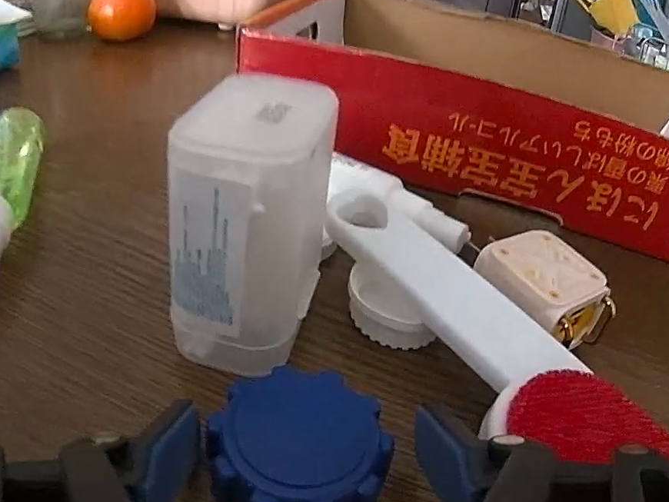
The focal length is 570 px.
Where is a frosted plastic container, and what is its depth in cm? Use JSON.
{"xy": [249, 157], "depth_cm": 14.8}
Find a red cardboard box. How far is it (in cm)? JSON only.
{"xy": [458, 102], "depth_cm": 27.1}
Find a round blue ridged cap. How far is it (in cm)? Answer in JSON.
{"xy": [300, 453], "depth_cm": 15.1}
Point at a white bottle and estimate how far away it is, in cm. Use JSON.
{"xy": [351, 175], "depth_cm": 25.5}
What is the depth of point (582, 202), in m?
0.281
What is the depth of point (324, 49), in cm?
27.5
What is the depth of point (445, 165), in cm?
29.5
